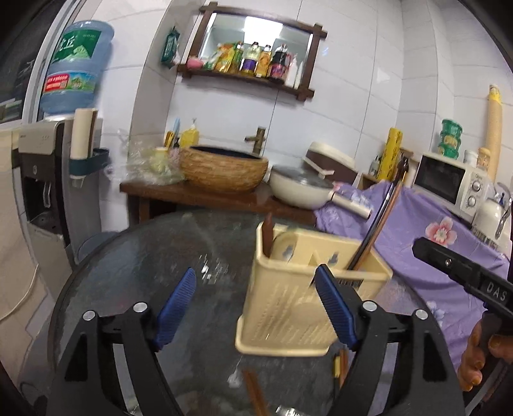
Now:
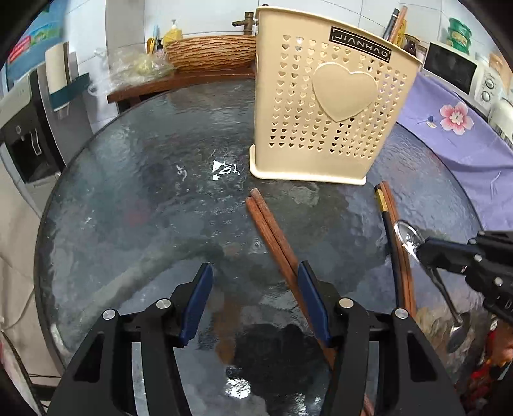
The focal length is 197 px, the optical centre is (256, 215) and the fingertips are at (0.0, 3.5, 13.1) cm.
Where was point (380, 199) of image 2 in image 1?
[336, 365]
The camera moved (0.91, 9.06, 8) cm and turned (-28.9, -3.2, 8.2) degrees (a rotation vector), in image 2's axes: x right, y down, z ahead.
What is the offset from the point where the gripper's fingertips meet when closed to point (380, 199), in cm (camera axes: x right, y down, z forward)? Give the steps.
In image 1: (336, 365)
Lens distortion: too large to triangulate
Estimated depth ≈ 18.2 cm
Right of the camera ≈ 13.4 cm
Down from the camera ≈ -1.8 cm
From the fingertips = (right, down, depth) - fingertips = (13.4, -1.8, 18.2) - (0.0, 3.5, 13.1) = (13.4, -5.3, 5.1) cm
Between the fingers? no
